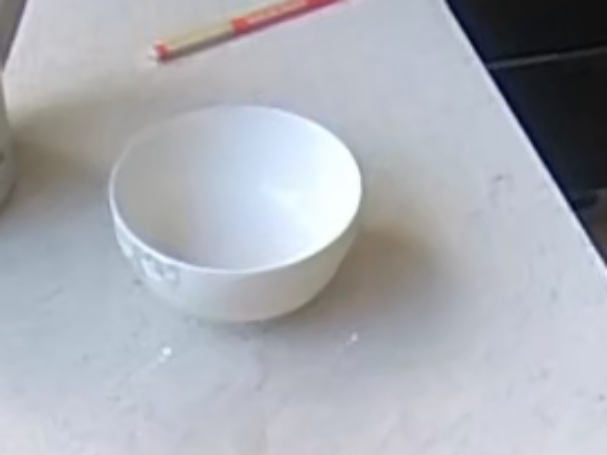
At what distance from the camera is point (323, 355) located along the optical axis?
66.6 centimetres

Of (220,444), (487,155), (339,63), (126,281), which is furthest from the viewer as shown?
(339,63)

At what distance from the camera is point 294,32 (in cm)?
90.1

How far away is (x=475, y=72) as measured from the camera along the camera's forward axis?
2.779 feet

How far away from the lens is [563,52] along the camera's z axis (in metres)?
1.835

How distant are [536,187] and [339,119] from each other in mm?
127

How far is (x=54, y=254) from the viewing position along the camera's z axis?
71.4 centimetres

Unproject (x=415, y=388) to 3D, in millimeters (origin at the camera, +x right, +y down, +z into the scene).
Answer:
(55, 80, 649)

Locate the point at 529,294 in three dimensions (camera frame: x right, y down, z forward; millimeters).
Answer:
(121, 36, 703)

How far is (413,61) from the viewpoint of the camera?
85.9cm

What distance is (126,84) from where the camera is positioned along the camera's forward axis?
33.97 inches

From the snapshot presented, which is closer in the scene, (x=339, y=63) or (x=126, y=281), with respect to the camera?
(x=126, y=281)

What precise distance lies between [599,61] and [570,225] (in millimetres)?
1179

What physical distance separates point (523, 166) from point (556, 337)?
0.450 ft

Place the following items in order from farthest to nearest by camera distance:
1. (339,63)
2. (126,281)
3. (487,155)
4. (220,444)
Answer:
(339,63), (487,155), (126,281), (220,444)

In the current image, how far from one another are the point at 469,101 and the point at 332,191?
16.8cm

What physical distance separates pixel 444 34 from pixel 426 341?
0.970 feet

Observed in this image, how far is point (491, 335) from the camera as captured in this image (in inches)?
26.79

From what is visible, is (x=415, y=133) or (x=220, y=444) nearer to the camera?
(x=220, y=444)

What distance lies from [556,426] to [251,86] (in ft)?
1.119

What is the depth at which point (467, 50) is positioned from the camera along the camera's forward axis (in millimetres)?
869

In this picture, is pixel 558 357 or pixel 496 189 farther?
pixel 496 189

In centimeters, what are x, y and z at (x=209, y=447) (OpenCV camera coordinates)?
(-4.5, 10.5, 62.2)
